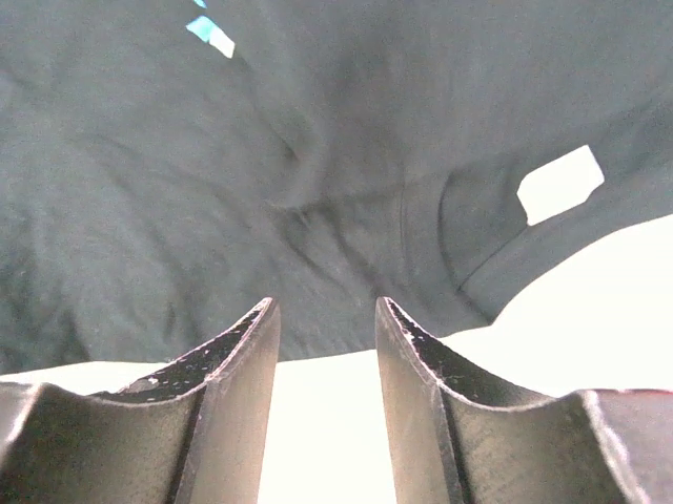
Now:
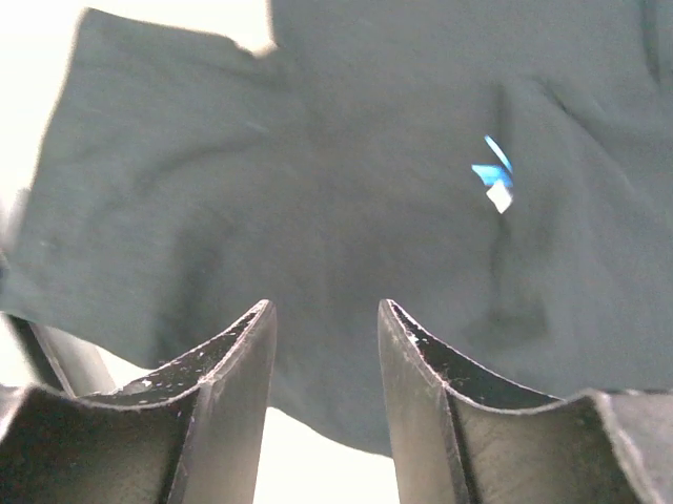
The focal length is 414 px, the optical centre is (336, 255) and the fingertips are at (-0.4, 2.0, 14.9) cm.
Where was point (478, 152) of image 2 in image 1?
[185, 11]
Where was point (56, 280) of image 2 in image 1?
out of view
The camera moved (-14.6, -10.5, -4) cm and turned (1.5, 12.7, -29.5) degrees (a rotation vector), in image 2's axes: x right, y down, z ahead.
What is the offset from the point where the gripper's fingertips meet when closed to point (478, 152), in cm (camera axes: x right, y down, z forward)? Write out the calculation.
Same point in image 1: (185, 11)
Lens distortion: small
Corrected for the turn = (185, 11) rotated by (-1.5, -12.7, 29.5) degrees = (231, -60)
Disparity in x = 231 − 478 = -247 px
Pixels from centre = 231 − 336 = -105 px
Depth = (focal length × move right − pixels from centre × move ahead) / disparity = (414 × (-14.6) − (-105) × (-4)) / (-247) = (-6044.4 − 420) / (-247) = -6464.4 / (-247) = 26.2 cm
Right of the camera = (x − centre x) × depth / focal length = (478 − 336) × 26.2 / 414 = 9.0 cm
Down from the camera = (y − centre y) × depth / focal length = (152 − 255) × 26.2 / 414 = -6.5 cm
From the fingertips = (right, down, depth) − fingertips = (9.0, -6.5, 26.2) − (-0.4, 2.0, 14.9) = (9.4, -8.5, 11.3) cm
Between the fingers? no
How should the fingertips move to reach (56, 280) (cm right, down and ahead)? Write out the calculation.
Same point in image 1: out of view, so can't triangulate
Depth ≈ 24.8 cm
Right of the camera ≈ -17.0 cm
Down from the camera ≈ 1.5 cm
From the fingertips = (right, down, depth) − fingertips = (-17.0, 1.5, 24.8) − (-0.4, 2.0, 14.9) = (-16.6, -0.5, 9.9) cm
Between the fingers? no
